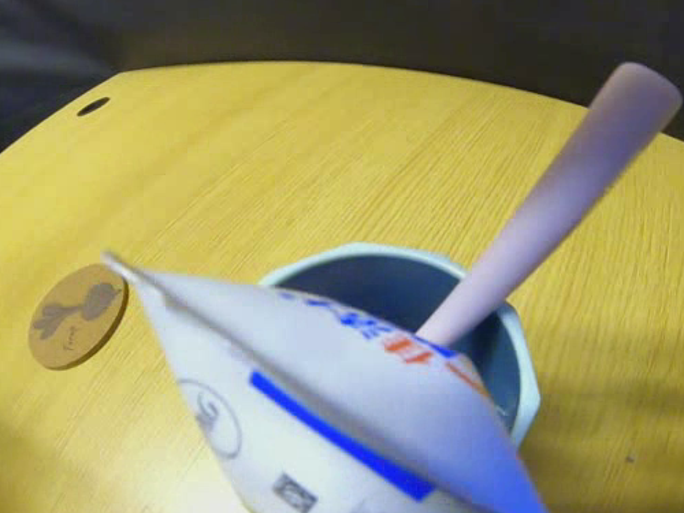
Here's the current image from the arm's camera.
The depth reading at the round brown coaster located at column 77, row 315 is 248 millimeters.
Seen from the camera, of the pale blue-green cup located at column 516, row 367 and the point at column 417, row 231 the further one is the point at column 417, row 231.
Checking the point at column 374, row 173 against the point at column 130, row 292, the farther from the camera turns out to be the point at column 374, row 173.
